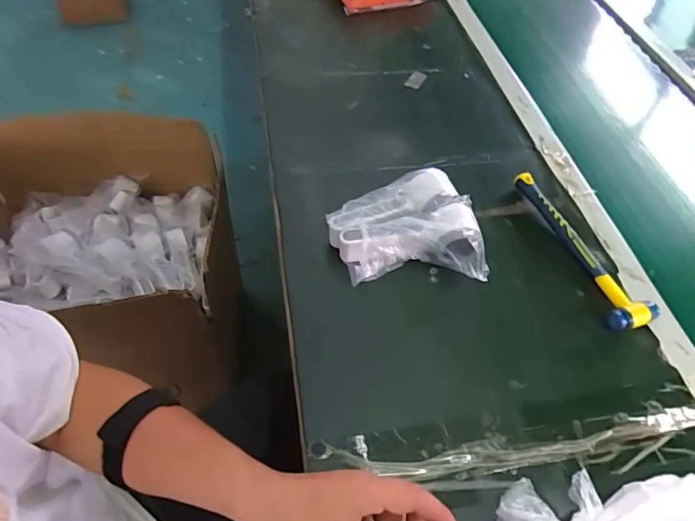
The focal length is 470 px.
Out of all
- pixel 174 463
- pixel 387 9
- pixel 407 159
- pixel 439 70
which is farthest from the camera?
pixel 387 9

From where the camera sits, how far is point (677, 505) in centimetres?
37.4

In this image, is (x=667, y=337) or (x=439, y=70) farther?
(x=439, y=70)

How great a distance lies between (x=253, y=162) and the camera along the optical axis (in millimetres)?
1727

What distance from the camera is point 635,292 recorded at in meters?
0.563

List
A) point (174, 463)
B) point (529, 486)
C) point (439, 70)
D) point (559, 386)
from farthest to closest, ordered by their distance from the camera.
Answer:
point (439, 70) → point (559, 386) → point (529, 486) → point (174, 463)

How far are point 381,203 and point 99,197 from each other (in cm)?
70.4

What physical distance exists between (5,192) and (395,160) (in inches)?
35.98

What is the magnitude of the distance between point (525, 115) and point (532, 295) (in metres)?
0.371

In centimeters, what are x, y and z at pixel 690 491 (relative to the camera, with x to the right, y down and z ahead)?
(27.5, 18.5, 37.9)

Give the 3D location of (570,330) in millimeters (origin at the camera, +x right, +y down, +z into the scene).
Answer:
(250, 78, 530)

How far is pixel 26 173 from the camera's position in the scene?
106.1 centimetres

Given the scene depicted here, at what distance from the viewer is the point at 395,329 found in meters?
0.541

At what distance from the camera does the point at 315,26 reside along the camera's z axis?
0.918m

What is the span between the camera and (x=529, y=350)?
51.7 centimetres

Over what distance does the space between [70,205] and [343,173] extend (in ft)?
2.104

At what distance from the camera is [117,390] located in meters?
0.421

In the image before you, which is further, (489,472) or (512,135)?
(512,135)

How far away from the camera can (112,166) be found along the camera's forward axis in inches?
41.81

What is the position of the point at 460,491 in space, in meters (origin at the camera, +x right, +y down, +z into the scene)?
(0.102, 0.209, 0.427)

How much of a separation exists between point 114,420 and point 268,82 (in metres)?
0.616

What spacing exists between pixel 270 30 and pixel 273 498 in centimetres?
78.6

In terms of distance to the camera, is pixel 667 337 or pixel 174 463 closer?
pixel 174 463
